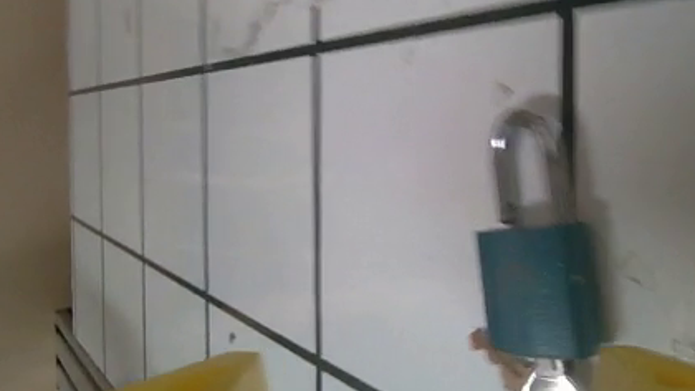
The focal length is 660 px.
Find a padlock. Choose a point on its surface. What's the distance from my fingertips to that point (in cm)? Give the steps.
Where the fingertips would meet: at (429, 384), depth: about 9.3 cm
Padlock: at (538, 269), depth: about 12.3 cm
Forward = object depth - fingertip depth = 12.3 - 9.3 = 3.0 cm
Right of the fingertips: about 2.1 cm
Down from the fingertips: about -1.1 cm
Total distance = sqrt(forward^2 + right^2 + down^2) = sqrt(3.0^2 + 2.1^2 + (-1.1)^2) = 3.8 cm
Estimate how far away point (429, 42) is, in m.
0.162
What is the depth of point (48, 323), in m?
0.585
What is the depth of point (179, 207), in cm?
31.5
